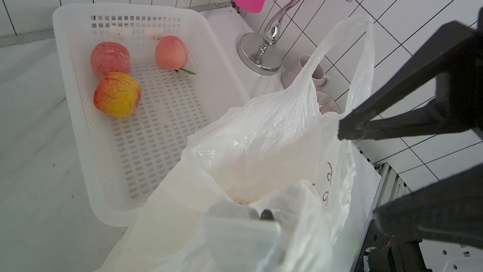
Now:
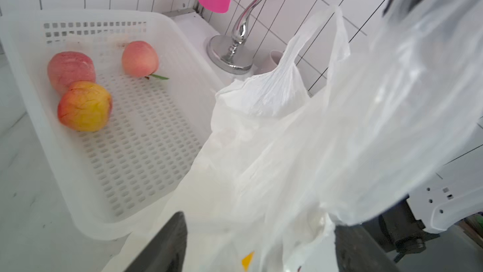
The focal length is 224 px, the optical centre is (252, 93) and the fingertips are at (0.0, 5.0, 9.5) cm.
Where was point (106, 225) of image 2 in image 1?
[114, 212]
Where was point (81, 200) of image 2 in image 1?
[98, 186]
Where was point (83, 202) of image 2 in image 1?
[99, 188]
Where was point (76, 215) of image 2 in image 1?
[92, 199]
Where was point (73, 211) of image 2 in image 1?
[90, 196]
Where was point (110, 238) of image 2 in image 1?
[116, 225]
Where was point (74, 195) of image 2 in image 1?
[93, 181]
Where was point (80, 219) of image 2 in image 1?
[95, 203]
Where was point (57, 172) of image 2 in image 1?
[82, 158]
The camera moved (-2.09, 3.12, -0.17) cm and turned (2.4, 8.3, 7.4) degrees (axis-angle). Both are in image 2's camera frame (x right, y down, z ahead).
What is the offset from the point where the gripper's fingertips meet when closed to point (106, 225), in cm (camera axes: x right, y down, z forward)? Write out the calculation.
Match in image 1: (114, 212)
Lens distortion: small
With the camera's turn undone = (114, 212) rotated by (-2.4, -8.3, -7.4) degrees = (80, 259)
Shift in y = 259 - 225 = 34 px
Pixels from centre = 259 - 93 = 166 px
Depth = (focal length * move down - pixels from centre * move ahead) / shift = (224 * 3.12 - 166 * (-0.17)) / 34 = (698.88 - (-28.22)) / 34 = 727.1 / 34 = 21.4 cm
Right of the camera: about -14.1 cm
Down from the camera: about 11.9 cm
From the fingertips = (right, down, depth) - fingertips = (-14.1, 11.9, 21.4) - (0.0, 5.0, 9.5) = (-14.1, 6.9, 11.9) cm
Between the fingers? no
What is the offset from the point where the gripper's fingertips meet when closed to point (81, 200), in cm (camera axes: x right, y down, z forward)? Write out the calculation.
Match in image 1: (98, 186)
Lens distortion: small
With the camera's turn undone = (98, 186) rotated by (-2.4, -8.3, -7.4) degrees = (57, 233)
Shift in y = 233 - 200 = 33 px
Pixels from centre = 233 - 93 = 140 px
Depth = (focal length * move down - pixels from centre * move ahead) / shift = (224 * 3.12 - 140 * (-0.17)) / 33 = (698.88 - (-23.8)) / 33 = 722.68 / 33 = 21.9 cm
Right of the camera: about -16.9 cm
Down from the camera: about 9.8 cm
From the fingertips = (right, down, depth) - fingertips = (-16.9, 9.8, 21.9) - (0.0, 5.0, 9.5) = (-16.9, 4.8, 12.4) cm
Between the fingers? no
